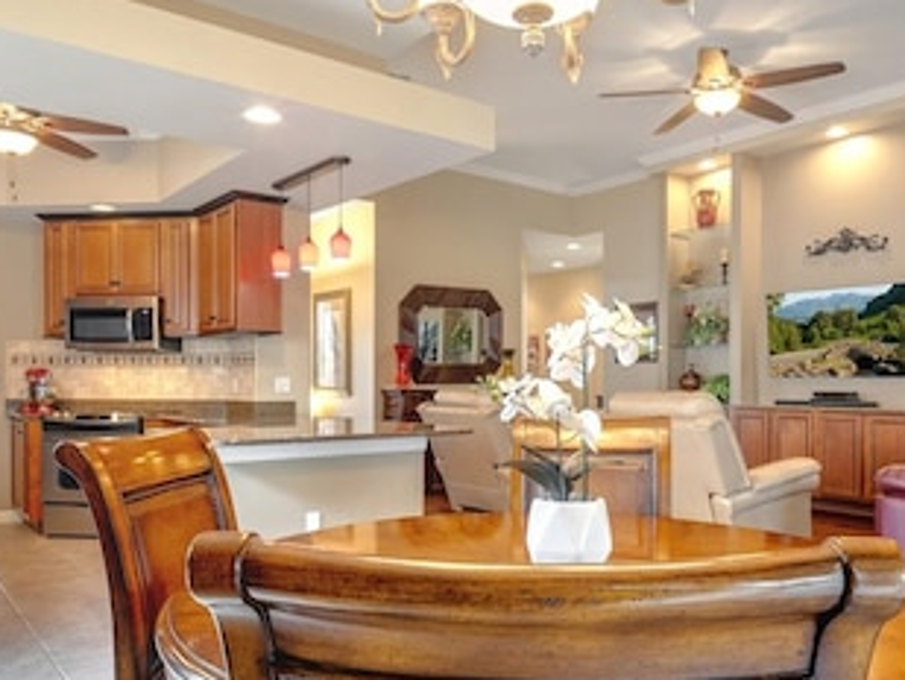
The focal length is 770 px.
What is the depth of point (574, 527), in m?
1.35
